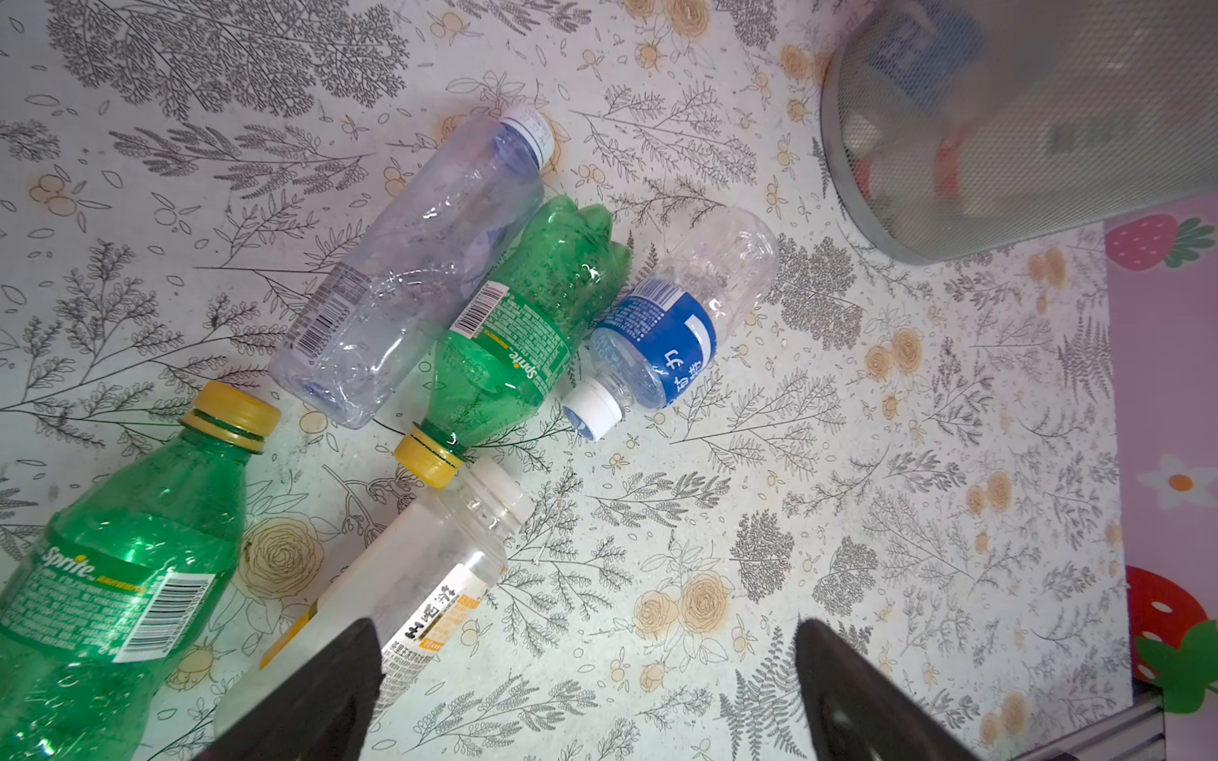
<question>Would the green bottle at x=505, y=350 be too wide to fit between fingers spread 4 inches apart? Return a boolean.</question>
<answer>false</answer>
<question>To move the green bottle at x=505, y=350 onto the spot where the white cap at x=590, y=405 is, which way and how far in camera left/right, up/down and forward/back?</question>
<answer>1.6 inches to the right, 1.0 inches down, 1.2 inches forward</answer>
